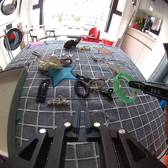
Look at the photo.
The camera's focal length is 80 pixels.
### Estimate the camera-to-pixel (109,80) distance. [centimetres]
28.5 centimeters

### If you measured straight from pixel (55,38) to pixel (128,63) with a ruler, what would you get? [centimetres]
158.2 centimeters

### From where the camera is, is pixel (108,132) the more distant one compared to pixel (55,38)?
no

